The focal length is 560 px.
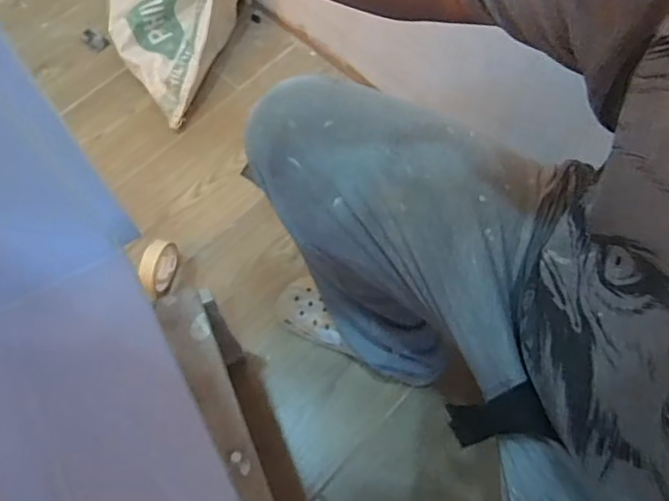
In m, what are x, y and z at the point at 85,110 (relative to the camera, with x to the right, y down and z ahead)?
(-0.475, -0.268, 1.051)

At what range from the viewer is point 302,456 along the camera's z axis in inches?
32.49

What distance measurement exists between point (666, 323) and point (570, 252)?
10.1 cm

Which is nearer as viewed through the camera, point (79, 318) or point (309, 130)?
point (309, 130)

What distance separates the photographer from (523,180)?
1.721 feet

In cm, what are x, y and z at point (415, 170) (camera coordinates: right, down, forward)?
(7.2, -7.1, 49.6)

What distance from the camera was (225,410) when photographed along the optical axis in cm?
53.8

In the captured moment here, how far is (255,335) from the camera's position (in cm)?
88.1

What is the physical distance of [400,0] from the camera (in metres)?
0.361

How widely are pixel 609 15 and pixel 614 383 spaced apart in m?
0.226

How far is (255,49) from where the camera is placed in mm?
1116

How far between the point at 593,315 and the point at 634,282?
0.124 feet

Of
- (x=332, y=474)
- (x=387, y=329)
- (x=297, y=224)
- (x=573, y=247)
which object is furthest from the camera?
(x=332, y=474)

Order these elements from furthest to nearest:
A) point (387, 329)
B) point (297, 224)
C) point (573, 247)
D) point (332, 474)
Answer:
point (332, 474)
point (387, 329)
point (297, 224)
point (573, 247)

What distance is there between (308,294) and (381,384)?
179 millimetres

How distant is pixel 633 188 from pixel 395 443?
2.031ft

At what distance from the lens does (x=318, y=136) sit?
1.598 ft

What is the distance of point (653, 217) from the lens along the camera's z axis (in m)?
0.312

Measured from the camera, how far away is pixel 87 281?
1.818 feet

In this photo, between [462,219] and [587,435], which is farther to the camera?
[462,219]

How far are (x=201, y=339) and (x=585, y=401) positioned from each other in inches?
13.98

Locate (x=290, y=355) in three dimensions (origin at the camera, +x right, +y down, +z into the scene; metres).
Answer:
(-0.070, 0.165, 0.878)

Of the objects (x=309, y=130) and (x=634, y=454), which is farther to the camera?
(x=309, y=130)
